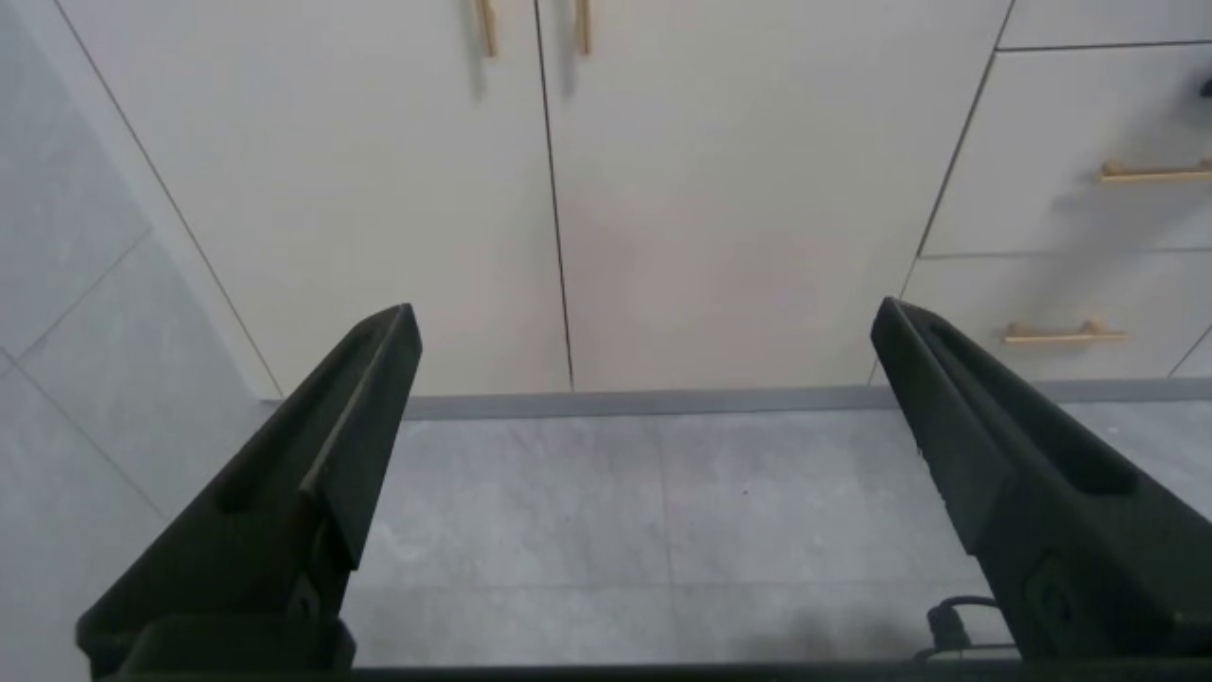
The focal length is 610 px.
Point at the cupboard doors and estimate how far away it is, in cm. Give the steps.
Pixel: (760, 171)
Opposite edges: (559, 195), (936, 195)
Apparent span = 936 − 559 = 377 px
Physical span ≈ 41.1 cm
Depth = focal length × physical span ÷ apparent span = 610 × 41.1 ÷ 377 = 66.5 cm
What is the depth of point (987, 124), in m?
0.60
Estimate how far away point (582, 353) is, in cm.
81.7
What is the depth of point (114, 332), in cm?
60.2
